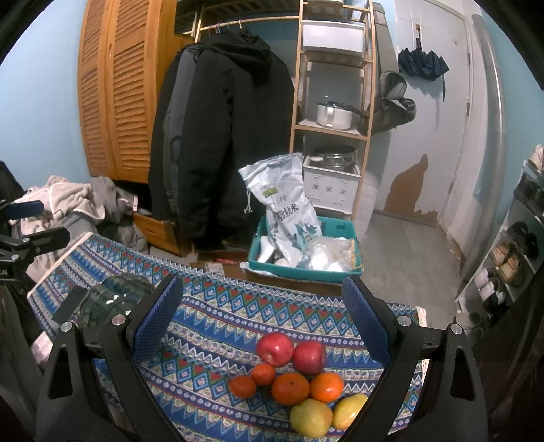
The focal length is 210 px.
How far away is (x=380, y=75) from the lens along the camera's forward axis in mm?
572

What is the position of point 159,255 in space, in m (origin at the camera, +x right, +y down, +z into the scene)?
(-0.590, 0.202, 1.084)

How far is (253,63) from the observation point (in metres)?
0.591

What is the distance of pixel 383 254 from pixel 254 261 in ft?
3.171

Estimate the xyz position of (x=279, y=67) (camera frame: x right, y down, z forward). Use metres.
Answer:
(0.075, -0.678, 0.751)

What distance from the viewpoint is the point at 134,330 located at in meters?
0.062

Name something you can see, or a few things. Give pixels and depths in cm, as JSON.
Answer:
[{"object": "wooden wardrobe", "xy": [116, 85], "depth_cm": 63.7}, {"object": "wooden shelf", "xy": [331, 131], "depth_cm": 69.6}]

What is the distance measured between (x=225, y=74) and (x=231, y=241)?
29.40 inches

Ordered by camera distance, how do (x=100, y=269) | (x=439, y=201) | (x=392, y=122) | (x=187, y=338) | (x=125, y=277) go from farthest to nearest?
(x=439, y=201), (x=392, y=122), (x=100, y=269), (x=125, y=277), (x=187, y=338)

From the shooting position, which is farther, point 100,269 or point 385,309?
point 100,269

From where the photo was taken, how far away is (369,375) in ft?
0.992

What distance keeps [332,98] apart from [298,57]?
0.318 metres

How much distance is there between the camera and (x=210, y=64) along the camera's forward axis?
20.33 inches

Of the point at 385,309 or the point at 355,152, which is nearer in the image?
the point at 385,309

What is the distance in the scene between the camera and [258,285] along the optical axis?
19.68 inches

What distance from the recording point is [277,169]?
0.648 metres

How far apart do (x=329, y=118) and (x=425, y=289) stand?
1052 mm

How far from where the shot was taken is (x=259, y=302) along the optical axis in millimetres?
458
